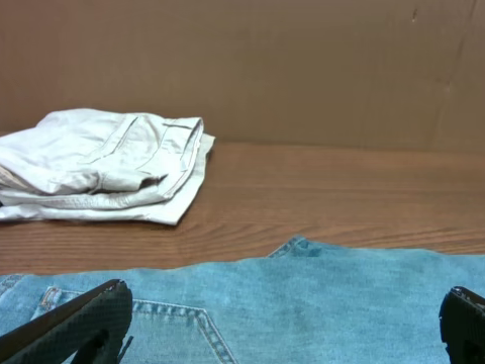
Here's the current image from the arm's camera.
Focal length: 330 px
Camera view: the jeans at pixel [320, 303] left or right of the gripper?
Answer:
Right
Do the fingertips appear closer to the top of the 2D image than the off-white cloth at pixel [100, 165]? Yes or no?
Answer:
No
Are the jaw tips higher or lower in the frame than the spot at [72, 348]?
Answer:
Higher
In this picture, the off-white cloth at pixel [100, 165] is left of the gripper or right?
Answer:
Left
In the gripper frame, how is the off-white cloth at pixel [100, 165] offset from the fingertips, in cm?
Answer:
24.1 centimeters left, 9.1 centimeters down, 31.3 centimeters forward
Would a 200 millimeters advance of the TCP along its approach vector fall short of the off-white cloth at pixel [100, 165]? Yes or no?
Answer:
Yes
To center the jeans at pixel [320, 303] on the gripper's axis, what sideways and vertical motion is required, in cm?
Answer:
3.0 centimeters right, 16.2 centimeters down
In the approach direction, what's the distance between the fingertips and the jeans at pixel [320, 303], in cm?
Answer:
15.3 centimeters
